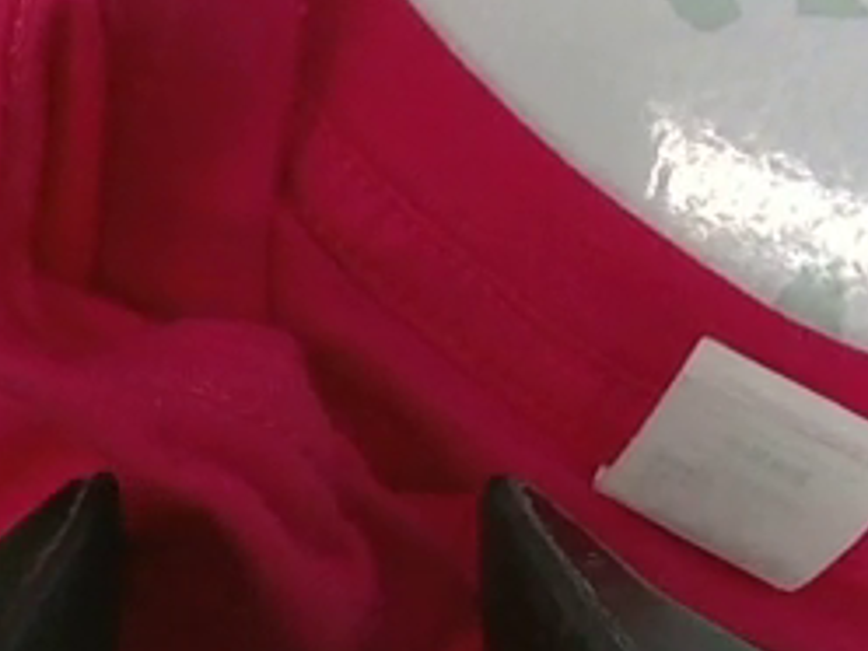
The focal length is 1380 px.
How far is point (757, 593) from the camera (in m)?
0.161
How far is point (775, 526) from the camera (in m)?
0.159
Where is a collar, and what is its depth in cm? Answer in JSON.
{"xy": [208, 190], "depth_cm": 16.0}
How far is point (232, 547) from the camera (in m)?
0.157
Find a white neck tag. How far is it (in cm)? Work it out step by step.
Position in the image: (761, 460)
Edges: (652, 410), (866, 529)
Apparent span = √((866 − 652)² + (529 − 410)²) = 245 px
Actual span ≈ 2.8 cm
Distance = focal length × actual span / apparent span = 1380 × 2.8 / 245 = 15.8 cm
